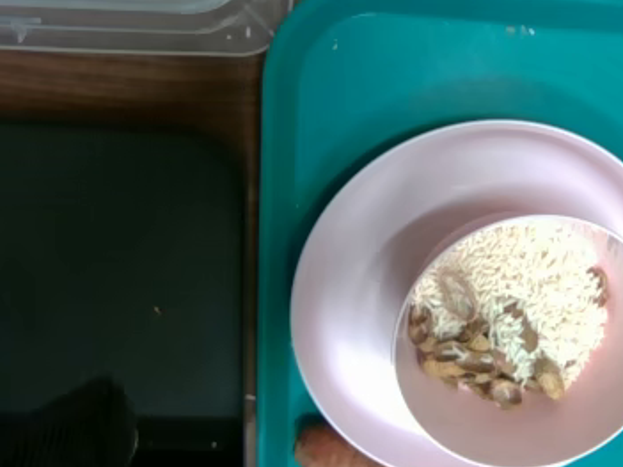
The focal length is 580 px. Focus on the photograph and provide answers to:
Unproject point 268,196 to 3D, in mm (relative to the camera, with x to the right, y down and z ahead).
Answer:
(-18, -17, 268)

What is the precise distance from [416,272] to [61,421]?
0.204 m

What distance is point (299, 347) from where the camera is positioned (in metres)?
0.275

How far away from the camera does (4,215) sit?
0.957 ft

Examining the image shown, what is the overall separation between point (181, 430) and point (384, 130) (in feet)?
0.617

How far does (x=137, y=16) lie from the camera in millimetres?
258

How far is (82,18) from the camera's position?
0.261 metres

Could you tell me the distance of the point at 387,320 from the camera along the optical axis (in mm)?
281

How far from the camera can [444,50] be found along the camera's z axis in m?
0.251

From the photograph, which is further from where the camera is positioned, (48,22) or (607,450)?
(607,450)

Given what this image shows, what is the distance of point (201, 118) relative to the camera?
0.271m

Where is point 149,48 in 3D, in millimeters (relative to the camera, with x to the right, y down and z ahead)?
(-69, -81, 263)

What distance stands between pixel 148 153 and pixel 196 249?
0.162 ft

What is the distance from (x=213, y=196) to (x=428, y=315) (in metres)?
0.114

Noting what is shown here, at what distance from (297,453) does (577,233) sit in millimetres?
176

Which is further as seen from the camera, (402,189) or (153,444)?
(153,444)

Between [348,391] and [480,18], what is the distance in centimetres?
18.6

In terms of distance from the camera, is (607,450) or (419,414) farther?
(607,450)

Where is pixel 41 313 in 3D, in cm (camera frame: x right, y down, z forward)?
(-12.8, 3.8, 30.5)

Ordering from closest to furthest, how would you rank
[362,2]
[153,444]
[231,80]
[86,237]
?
[362,2] → [231,80] → [86,237] → [153,444]

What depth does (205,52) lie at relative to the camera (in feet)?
0.855

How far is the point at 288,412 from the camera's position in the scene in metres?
0.307

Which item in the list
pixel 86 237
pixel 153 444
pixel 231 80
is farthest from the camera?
pixel 153 444
